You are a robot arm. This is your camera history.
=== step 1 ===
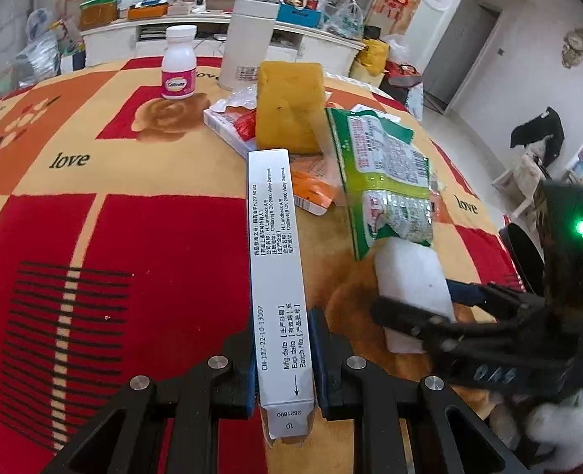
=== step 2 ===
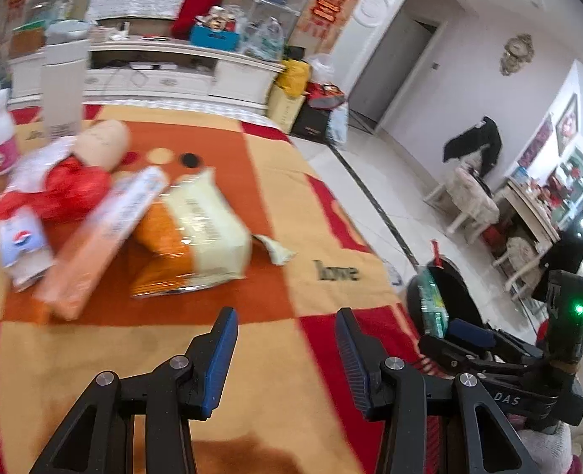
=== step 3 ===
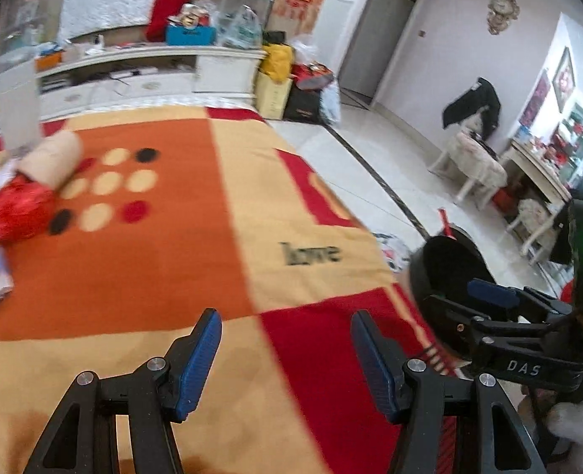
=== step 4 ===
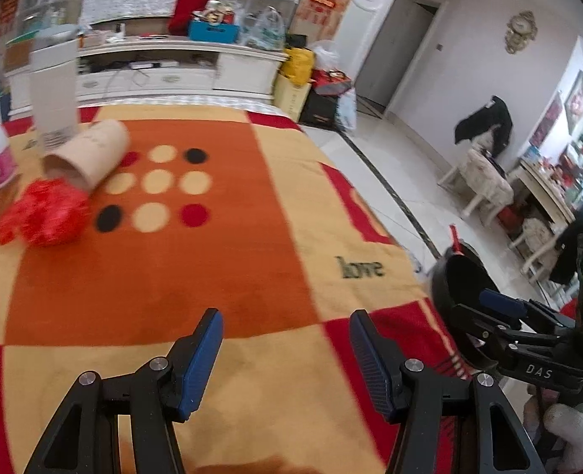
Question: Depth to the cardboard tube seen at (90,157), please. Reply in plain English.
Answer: The image puts the cardboard tube seen at (90,157) at a depth of 17.3 centimetres.

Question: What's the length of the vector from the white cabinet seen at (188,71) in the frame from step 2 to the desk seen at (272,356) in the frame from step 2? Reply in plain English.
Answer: A straight line from the white cabinet seen at (188,71) in the frame from step 2 to the desk seen at (272,356) in the frame from step 2 would be 175.0 centimetres long.

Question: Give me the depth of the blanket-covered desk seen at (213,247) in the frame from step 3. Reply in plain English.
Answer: Looking through the camera, the blanket-covered desk seen at (213,247) in the frame from step 3 is about 20.4 centimetres away.

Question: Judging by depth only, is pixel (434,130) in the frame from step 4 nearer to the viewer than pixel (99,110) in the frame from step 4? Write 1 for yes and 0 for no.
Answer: 0

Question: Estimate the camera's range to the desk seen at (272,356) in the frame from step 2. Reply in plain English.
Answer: The camera is separated from the desk seen at (272,356) in the frame from step 2 by 18.1 centimetres.

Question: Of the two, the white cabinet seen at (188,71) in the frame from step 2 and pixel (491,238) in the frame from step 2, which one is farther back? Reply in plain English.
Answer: Of the white cabinet seen at (188,71) in the frame from step 2 and pixel (491,238) in the frame from step 2, the camera is farther from pixel (491,238) in the frame from step 2.

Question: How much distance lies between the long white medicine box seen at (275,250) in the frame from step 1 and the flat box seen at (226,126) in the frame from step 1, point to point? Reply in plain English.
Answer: Straight-line distance, the long white medicine box seen at (275,250) in the frame from step 1 to the flat box seen at (226,126) in the frame from step 1: 19.8 centimetres.

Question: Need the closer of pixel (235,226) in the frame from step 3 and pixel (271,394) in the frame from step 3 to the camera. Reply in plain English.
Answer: Comparing pixel (235,226) in the frame from step 3 with pixel (271,394) in the frame from step 3, the nearer to the camera is pixel (271,394) in the frame from step 3.

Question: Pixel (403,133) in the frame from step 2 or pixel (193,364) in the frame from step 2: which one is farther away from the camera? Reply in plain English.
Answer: Of the pair pixel (403,133) in the frame from step 2 and pixel (193,364) in the frame from step 2, the one farther out is pixel (403,133) in the frame from step 2.

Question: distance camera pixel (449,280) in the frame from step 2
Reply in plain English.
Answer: Measured from the camera, pixel (449,280) in the frame from step 2 is 42.9 centimetres away.

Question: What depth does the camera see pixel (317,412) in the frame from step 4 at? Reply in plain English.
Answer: The camera's distance to pixel (317,412) in the frame from step 4 comes out to 14.3 centimetres.

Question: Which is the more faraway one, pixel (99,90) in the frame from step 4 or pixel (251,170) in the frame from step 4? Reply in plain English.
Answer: Between pixel (99,90) in the frame from step 4 and pixel (251,170) in the frame from step 4, the greater distance from the camera belongs to pixel (99,90) in the frame from step 4.

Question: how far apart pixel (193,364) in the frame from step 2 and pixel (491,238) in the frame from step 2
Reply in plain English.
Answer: A string stretched from pixel (193,364) in the frame from step 2 to pixel (491,238) in the frame from step 2 would measure 328.9 centimetres.

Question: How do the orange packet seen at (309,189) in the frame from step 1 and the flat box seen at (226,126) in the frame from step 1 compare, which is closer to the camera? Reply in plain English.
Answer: Out of the orange packet seen at (309,189) in the frame from step 1 and the flat box seen at (226,126) in the frame from step 1, closest to the camera is the orange packet.

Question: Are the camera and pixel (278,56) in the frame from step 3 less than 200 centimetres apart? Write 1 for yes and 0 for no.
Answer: 1

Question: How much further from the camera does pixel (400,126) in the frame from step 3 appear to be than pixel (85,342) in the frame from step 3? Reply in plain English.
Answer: With pixel (85,342) in the frame from step 3 set to zero depth, pixel (400,126) in the frame from step 3 sits at 263.5 centimetres.

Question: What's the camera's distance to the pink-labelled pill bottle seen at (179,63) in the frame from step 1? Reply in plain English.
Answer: The pink-labelled pill bottle seen at (179,63) in the frame from step 1 sits 25.8 centimetres from the camera.

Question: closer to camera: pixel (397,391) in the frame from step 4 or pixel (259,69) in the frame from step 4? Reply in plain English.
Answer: In the comparison between pixel (397,391) in the frame from step 4 and pixel (259,69) in the frame from step 4, the closer to the camera is pixel (397,391) in the frame from step 4.

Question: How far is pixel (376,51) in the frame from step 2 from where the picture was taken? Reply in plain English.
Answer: Pixel (376,51) in the frame from step 2 sits 308.6 centimetres from the camera.

